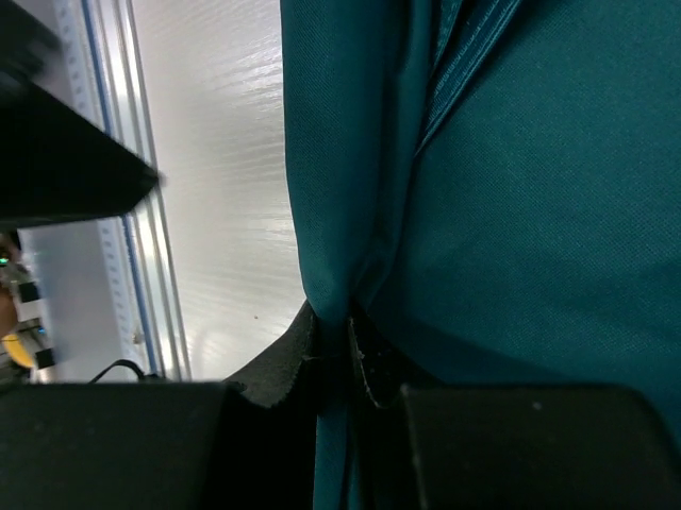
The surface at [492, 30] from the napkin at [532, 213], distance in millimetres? 46
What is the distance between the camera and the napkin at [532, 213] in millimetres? 104
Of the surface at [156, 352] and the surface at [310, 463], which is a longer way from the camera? surface at [156, 352]
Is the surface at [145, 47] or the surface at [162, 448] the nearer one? surface at [162, 448]
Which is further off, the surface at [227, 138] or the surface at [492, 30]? surface at [227, 138]
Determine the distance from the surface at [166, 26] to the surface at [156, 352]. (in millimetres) 225
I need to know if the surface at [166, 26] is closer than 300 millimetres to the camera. yes
